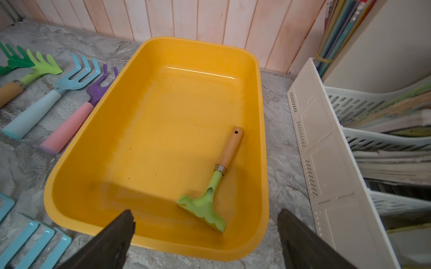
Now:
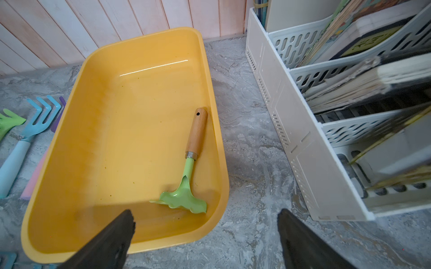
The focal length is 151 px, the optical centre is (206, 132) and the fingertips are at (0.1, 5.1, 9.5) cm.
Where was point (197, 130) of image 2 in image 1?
[232, 148]
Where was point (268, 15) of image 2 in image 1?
[331, 71]
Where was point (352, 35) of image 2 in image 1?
[414, 121]
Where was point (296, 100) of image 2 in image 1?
[345, 158]
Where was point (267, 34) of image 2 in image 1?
[323, 86]
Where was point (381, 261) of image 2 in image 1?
out of view
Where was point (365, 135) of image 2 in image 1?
[393, 215]
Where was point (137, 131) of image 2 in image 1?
[170, 126]
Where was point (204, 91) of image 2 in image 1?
[243, 113]
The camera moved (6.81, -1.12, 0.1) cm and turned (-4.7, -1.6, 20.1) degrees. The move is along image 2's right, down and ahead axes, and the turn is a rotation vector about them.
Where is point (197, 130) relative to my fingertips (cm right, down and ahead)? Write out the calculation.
Match in image 1: (232, 148)
Lens distortion: small
Without the rotation = (232, 148) rotated by (4.7, 1.6, -20.1) degrees = (238, 125)
Disparity in x = 238 - 197 = 41 px
Pixels from centre = 238 - 206 = 32 px
Depth = (focal length * move right - pixels from centre * move ahead) / disparity = (151 * 6.81 - 32 * 0.1) / 41 = (1028.31 - 3.2) / 41 = 1025.11 / 41 = 25.0 cm
Right of the camera = (x - centre x) * depth / focal length = (197 - 206) * 25.0 / 151 = -1.5 cm
Down from the camera = (y - centre y) * depth / focal length = (130 - 132) * 25.0 / 151 = -0.3 cm
From the fingertips = (right, down, depth) - fingertips = (-1.5, -0.3, 25.0) - (0.1, 5.1, 9.5) = (-1.6, -5.4, 15.5) cm
If I closed now, would that point be between the fingertips? no
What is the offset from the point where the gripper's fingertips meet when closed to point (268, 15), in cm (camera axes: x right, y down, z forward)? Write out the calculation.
Match in image 1: (331, 71)
Lens distortion: small
Without the rotation = (331, 71) rotated by (4.7, 1.6, -20.1) degrees = (312, 11)
Disparity in x = 312 - 268 = 44 px
Pixels from centre = 312 - 206 = 106 px
Depth = (focal length * move right - pixels from centre * move ahead) / disparity = (151 * 6.81 - 106 * 0.1) / 44 = (1028.31 - 10.6) / 44 = 1017.71 / 44 = 23.1 cm
Right of the camera ~ 9.6 cm
Down from the camera ~ -16.8 cm
From the fingertips = (right, down, depth) - fingertips = (9.6, -16.8, 23.1) - (0.1, 5.1, 9.5) = (9.5, -21.9, 13.6) cm
If I closed now, would that point be between the fingertips? no
